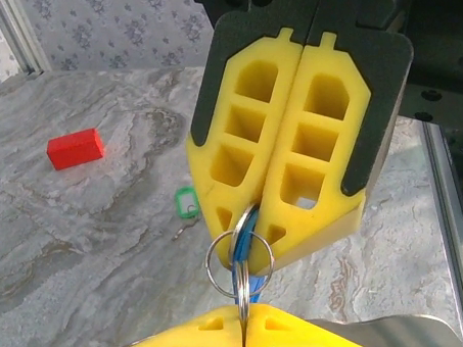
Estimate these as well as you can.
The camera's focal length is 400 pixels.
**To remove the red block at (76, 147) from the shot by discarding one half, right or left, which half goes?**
Left.

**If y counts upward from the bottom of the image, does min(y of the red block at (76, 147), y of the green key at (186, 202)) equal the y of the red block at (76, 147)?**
No.

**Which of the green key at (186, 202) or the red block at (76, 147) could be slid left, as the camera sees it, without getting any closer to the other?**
The red block.

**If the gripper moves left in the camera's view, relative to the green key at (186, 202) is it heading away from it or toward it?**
Toward it.

